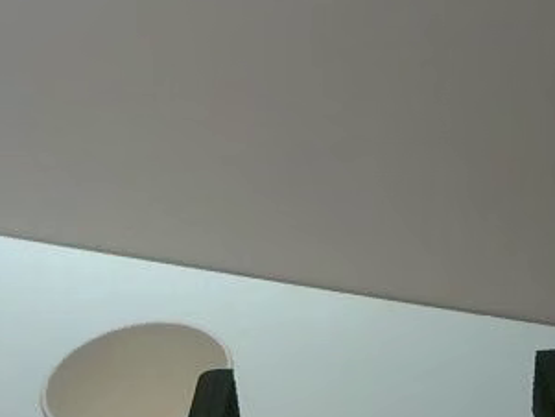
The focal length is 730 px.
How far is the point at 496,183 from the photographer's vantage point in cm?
52.2

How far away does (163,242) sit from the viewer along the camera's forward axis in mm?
671

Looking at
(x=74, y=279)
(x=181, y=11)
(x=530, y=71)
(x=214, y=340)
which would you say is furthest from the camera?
(x=74, y=279)

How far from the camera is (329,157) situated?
56.7cm

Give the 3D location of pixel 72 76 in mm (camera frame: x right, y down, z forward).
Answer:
(-169, -111, 624)

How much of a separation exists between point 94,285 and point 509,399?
36.0cm

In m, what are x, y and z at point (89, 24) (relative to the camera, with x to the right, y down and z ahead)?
(-0.149, -0.147, 0.595)

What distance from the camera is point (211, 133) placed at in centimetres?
59.8

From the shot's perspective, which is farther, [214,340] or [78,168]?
[78,168]

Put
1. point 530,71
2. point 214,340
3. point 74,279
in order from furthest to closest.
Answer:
point 74,279
point 530,71
point 214,340

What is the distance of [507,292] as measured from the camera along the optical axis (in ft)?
1.840

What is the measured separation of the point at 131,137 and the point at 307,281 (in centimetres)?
19.2

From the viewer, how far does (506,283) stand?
0.557m

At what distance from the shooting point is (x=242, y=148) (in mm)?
594

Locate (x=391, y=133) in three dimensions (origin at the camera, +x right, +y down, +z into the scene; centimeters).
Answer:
(8.6, -5.6, 53.7)

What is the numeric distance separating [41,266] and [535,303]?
43.0cm

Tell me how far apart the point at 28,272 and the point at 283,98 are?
0.944ft

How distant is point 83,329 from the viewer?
1.966 feet

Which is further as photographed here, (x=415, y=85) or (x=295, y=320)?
(x=295, y=320)

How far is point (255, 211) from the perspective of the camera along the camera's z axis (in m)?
0.617

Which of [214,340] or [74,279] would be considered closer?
[214,340]

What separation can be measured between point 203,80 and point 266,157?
78mm

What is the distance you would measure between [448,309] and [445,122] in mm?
162
